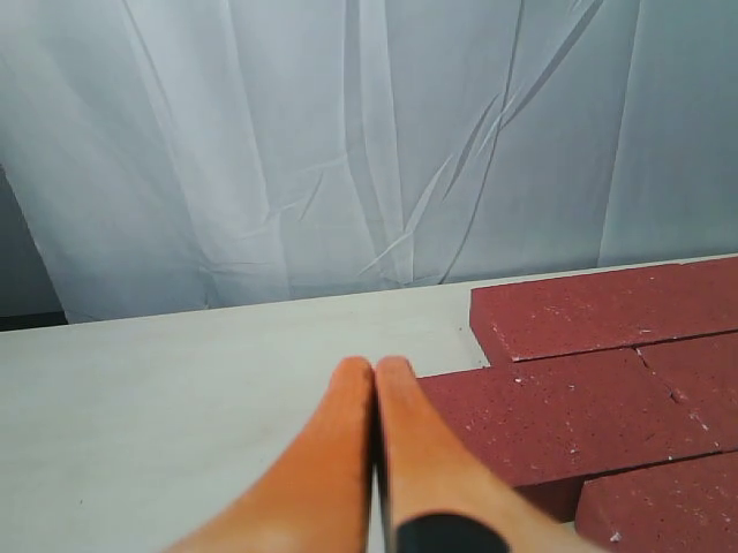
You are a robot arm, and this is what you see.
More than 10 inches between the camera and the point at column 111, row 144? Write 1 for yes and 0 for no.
1
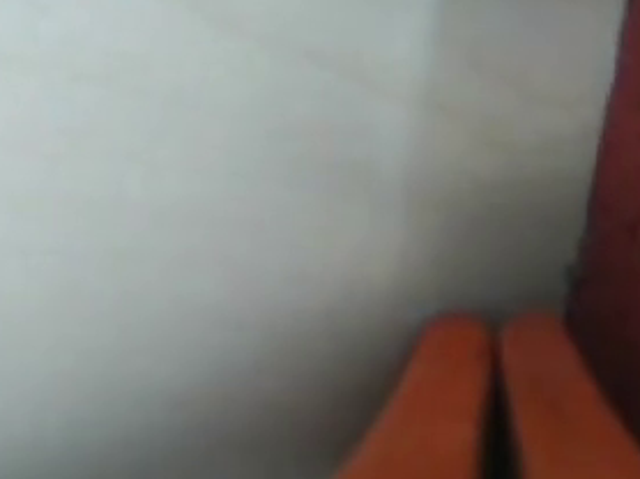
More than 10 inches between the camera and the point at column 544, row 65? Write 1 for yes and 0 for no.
0
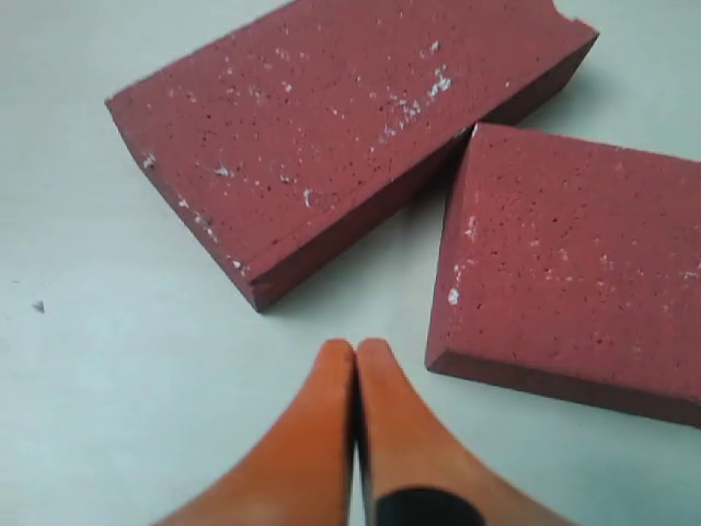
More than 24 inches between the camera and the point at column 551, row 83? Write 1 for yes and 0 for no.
0
